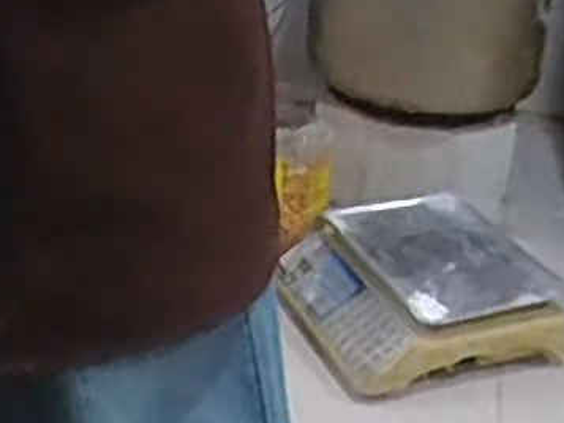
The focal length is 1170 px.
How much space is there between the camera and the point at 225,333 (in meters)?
0.71

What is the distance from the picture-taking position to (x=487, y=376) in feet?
5.33

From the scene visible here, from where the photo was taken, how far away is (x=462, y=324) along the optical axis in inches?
62.79

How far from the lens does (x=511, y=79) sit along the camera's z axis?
1.96m

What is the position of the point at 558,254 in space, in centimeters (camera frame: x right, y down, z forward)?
(49.1, 7.7, 207.2)

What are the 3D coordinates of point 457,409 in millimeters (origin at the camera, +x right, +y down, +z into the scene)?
(234, 264, 1560)

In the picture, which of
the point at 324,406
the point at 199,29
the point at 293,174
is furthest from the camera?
the point at 293,174

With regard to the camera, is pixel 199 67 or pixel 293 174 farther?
pixel 293 174

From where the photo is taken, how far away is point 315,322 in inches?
66.01

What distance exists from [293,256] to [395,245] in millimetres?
162

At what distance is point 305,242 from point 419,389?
341 millimetres

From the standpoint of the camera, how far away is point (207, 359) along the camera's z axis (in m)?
0.71

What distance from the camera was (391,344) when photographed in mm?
1599

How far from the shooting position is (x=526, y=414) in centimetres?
154.9

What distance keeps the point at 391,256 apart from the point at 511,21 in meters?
0.42

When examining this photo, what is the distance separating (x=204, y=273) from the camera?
701 millimetres

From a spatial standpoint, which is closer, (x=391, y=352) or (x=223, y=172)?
(x=223, y=172)

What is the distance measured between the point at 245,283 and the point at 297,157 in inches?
42.85

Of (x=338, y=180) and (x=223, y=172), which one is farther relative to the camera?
(x=338, y=180)

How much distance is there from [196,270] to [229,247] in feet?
0.08

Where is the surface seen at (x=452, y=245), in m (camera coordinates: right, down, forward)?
(0.262, 0.052, 1.791)

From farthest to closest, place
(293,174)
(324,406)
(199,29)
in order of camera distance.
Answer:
(293,174) > (324,406) > (199,29)

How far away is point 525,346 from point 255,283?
1.01m
